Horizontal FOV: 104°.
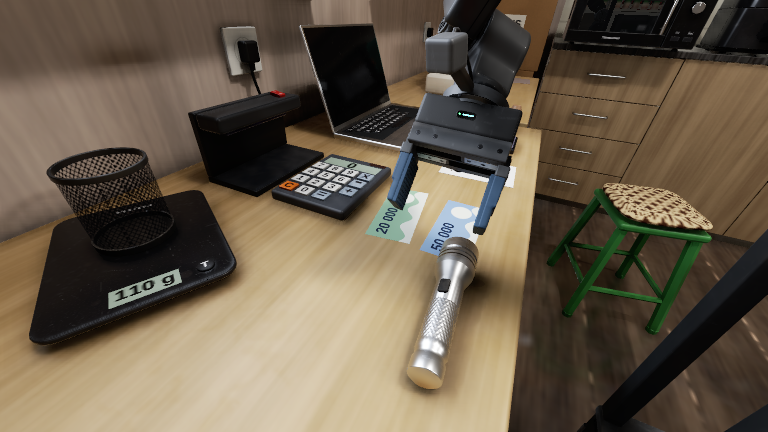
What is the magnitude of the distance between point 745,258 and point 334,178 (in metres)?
0.516

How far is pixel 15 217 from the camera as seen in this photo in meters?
0.395

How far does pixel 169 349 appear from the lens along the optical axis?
271 millimetres

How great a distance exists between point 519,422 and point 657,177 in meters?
1.560

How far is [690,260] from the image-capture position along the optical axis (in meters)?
1.022

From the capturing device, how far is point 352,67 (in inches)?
30.60

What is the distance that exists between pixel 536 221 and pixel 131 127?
6.170 ft

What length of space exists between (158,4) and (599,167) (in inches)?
80.62

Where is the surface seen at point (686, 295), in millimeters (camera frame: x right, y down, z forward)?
(1366, 359, 1363)

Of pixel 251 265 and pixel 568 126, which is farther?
pixel 568 126

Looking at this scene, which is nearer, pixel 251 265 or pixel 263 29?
pixel 251 265

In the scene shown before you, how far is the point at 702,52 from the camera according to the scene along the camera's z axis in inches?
53.54

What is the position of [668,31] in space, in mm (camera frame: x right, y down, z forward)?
(1197, -776, 1270)

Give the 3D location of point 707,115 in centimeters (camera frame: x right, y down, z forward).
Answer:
(155.0, -48.2, 144.6)

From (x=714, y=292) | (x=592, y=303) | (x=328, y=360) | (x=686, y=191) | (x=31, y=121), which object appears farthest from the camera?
(x=686, y=191)

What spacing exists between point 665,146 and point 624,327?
102.0 centimetres

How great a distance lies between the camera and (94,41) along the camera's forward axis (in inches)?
16.46

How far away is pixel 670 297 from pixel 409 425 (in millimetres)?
1349

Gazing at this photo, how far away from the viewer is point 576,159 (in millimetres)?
1778

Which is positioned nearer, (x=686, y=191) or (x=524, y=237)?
(x=524, y=237)

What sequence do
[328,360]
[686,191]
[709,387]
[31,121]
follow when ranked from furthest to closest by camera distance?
[686,191] → [709,387] → [31,121] → [328,360]

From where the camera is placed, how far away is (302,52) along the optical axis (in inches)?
30.83

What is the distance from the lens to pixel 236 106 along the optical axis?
0.496 metres
